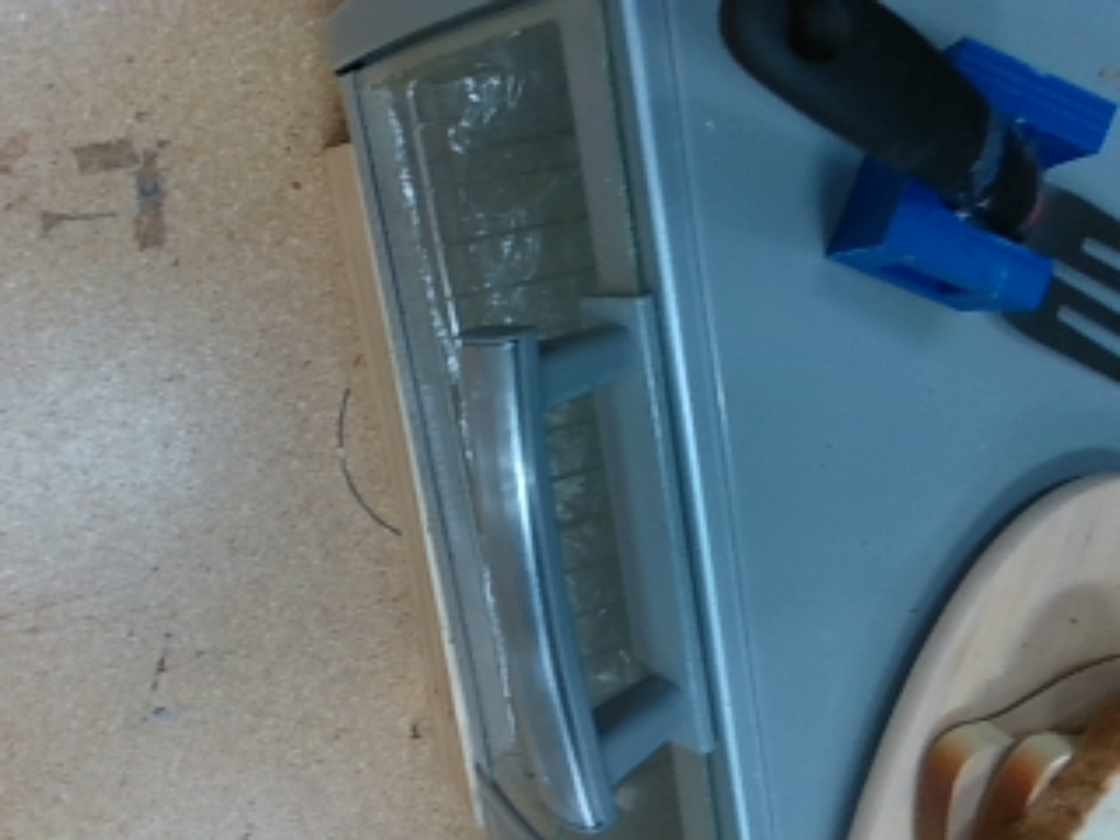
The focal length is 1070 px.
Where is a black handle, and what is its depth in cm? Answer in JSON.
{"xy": [845, 61], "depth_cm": 19.9}
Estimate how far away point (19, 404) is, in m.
0.439
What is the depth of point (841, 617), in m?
0.304
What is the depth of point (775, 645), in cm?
29.8
